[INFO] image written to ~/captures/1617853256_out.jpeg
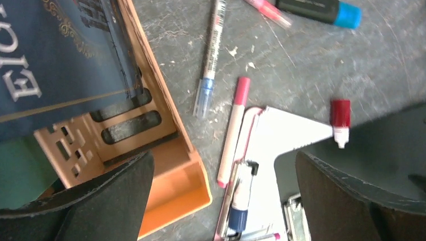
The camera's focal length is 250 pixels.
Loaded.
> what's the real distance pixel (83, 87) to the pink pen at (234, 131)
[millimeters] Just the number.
154
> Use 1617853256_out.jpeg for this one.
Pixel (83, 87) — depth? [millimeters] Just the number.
151
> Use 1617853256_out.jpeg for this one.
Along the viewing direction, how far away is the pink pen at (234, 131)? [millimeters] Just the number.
264
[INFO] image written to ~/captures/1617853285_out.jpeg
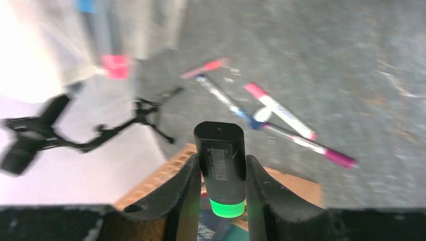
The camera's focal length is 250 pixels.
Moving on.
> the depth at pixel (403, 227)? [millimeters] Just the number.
31
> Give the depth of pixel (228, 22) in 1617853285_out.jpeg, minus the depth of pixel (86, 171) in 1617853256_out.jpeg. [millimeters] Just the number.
156
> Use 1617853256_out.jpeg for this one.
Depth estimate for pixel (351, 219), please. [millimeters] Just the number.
78
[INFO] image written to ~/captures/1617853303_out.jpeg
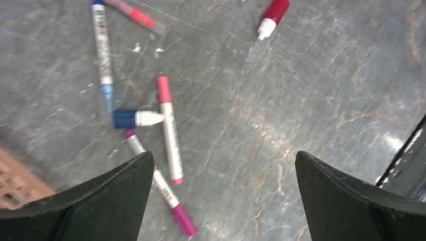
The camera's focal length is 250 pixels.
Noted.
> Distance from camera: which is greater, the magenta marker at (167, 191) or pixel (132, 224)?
magenta marker at (167, 191)
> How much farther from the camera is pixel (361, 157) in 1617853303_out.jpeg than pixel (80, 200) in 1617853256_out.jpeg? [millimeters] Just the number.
241
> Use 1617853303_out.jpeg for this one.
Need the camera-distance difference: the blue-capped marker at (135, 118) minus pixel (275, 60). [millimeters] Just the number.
-42
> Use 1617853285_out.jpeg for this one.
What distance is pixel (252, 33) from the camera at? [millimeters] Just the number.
329
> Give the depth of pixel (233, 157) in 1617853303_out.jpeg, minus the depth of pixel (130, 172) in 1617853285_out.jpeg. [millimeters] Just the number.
-429
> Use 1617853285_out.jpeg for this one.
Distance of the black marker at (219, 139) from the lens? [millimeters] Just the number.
120
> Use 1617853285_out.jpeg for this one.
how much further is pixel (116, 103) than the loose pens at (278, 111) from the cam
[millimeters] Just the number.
316
